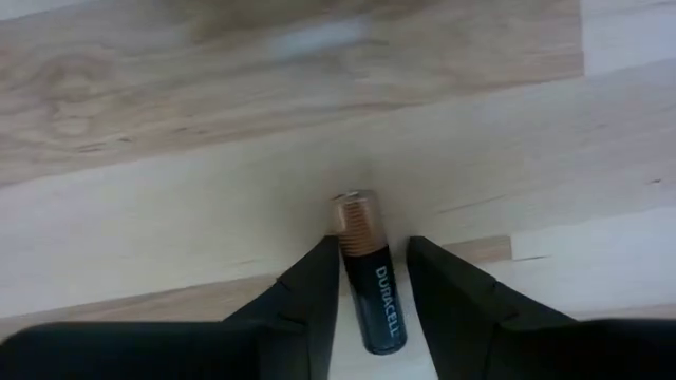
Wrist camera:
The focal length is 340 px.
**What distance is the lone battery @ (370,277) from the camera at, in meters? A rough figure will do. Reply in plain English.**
The z-distance from the camera to the lone battery @ (370,277) is 0.09 meters.

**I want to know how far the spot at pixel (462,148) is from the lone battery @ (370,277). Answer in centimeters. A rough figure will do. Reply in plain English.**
distance from the spot at pixel (462,148) to the lone battery @ (370,277) is roughly 4 centimeters

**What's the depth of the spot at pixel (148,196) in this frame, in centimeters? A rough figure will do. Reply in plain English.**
In this image, the depth of the spot at pixel (148,196) is roughly 10 centimeters.

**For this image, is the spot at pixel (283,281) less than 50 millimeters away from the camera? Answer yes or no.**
No

